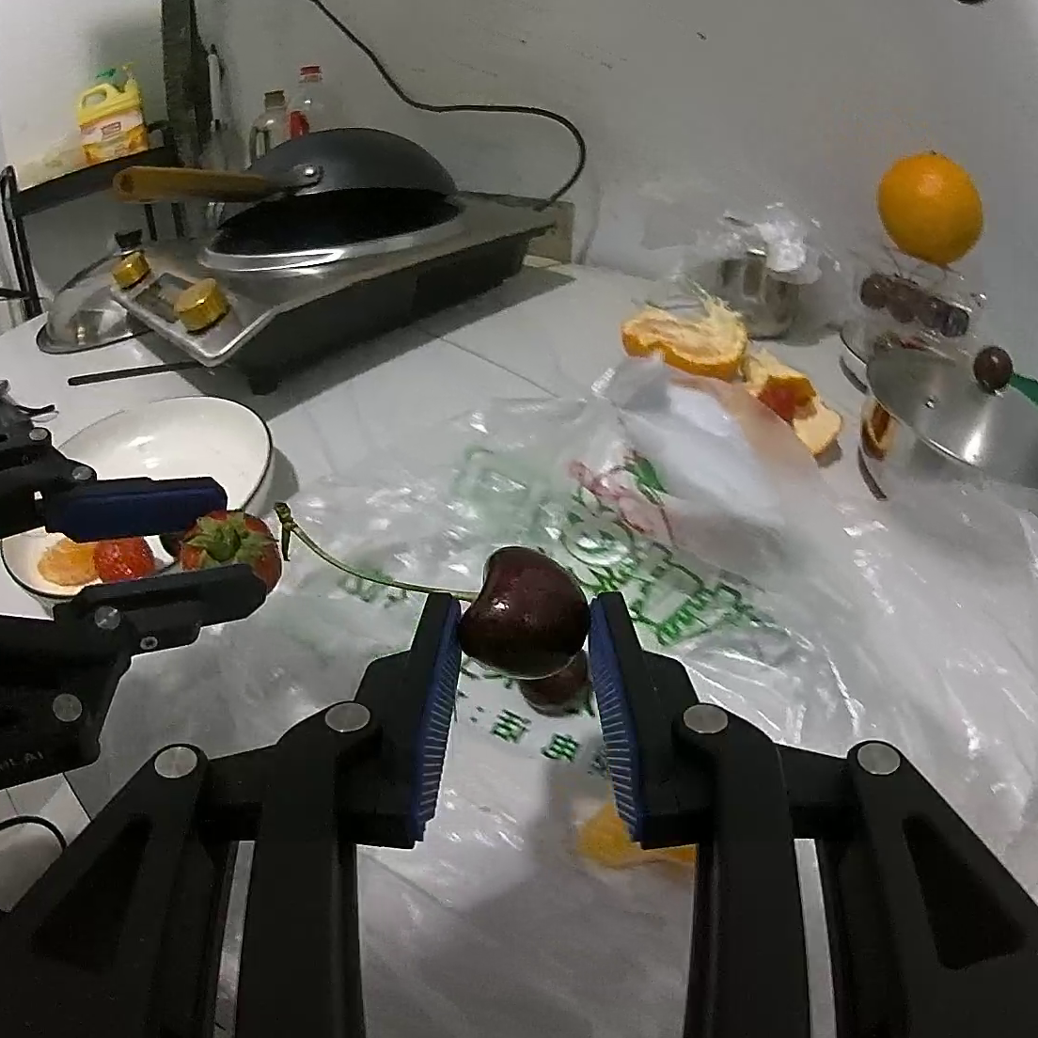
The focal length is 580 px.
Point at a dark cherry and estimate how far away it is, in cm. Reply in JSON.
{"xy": [523, 623], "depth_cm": 11.2}
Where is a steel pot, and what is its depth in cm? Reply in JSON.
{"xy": [941, 416], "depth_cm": 27.6}
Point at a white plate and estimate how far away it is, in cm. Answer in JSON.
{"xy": [179, 437], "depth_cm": 34.4}
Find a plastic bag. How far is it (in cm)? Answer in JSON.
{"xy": [962, 636], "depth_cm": 22.4}
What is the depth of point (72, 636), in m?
0.10
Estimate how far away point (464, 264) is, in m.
0.52
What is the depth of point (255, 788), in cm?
6.4
